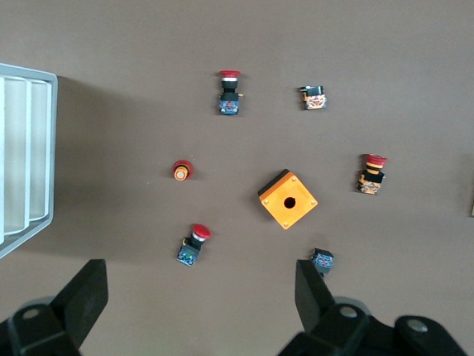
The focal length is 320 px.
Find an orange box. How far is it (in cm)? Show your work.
Pixel: (285, 196)
Opposite edges: (269, 213), (303, 185)
Size in pixels = sqrt((303 - 269)^2 + (213 - 185)^2) = 44 px
True size: about 7.9 cm
Distance = focal length * true size / size in pixels = 320 * 7.9 / 44 = 57.5 cm
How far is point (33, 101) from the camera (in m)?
0.54
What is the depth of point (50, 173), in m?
0.60
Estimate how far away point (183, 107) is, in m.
0.60
